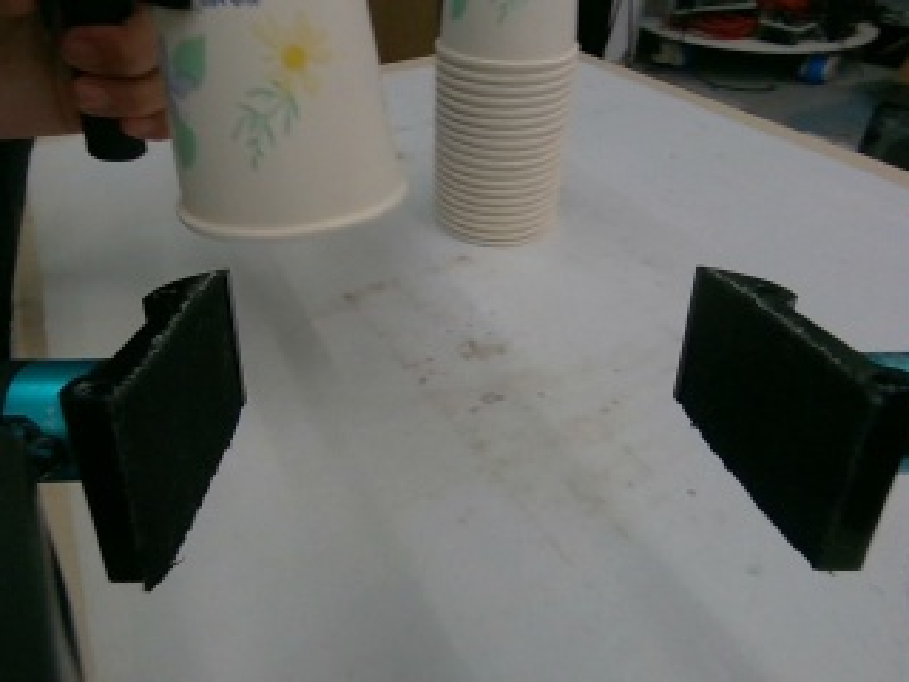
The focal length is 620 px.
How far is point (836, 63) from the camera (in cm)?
261.0
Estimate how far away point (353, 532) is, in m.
0.21
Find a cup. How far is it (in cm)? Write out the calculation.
Pixel: (285, 140)
Opposite edges: (173, 128), (382, 99)
Size in pixels = sqrt((382 - 173)^2 + (128 - 99)^2) = 211 px
Real size: about 5.4 cm
Distance from the camera = focal length * real size / size in pixels = 620 * 5.4 / 211 = 15.9 cm
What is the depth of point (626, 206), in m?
0.38
